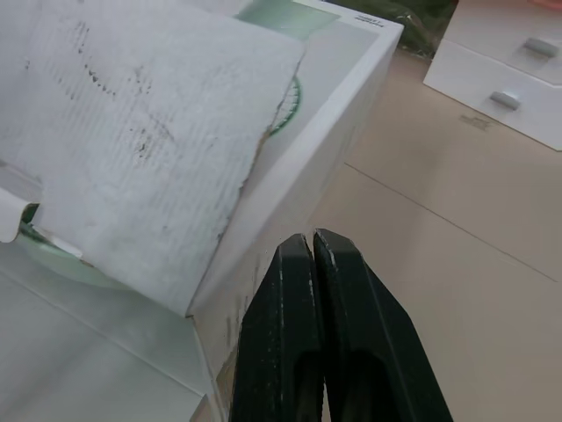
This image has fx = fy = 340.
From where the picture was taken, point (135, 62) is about 9.5 cm away.
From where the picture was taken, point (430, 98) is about 34.3 cm away.
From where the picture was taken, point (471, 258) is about 21.2 cm away.
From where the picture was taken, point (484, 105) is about 33.1 cm away.
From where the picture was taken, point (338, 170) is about 24.7 cm away.
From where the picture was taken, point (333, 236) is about 8.6 cm away.
